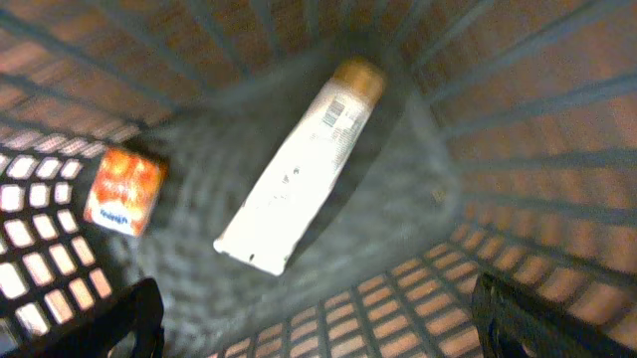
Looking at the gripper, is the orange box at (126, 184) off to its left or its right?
left
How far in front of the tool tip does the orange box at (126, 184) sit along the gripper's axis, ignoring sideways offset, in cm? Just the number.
19.7
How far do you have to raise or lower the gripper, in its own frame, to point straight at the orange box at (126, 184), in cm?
down 6.5
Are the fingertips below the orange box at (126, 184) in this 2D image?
yes
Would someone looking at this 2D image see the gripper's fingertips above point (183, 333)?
yes
